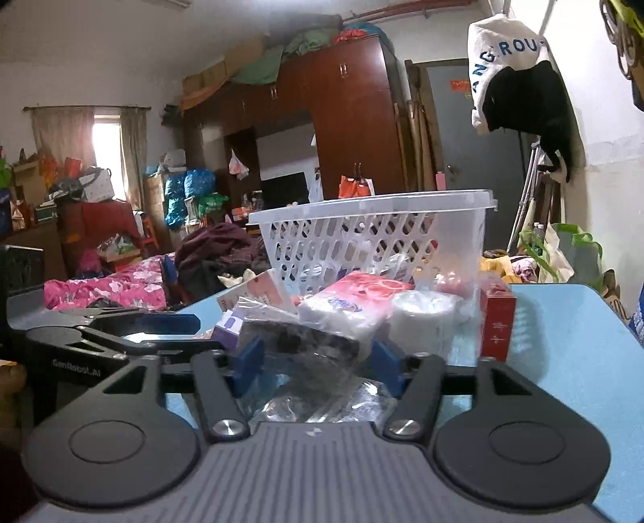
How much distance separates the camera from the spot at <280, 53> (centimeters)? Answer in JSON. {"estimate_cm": 246.3}
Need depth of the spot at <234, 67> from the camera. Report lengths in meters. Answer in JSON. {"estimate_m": 2.776}
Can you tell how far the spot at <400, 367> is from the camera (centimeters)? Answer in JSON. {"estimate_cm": 9.5}
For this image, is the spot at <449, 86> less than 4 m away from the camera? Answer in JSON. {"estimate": true}
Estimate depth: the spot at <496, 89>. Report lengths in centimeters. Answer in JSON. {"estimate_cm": 94.2}
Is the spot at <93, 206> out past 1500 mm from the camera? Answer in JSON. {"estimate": true}
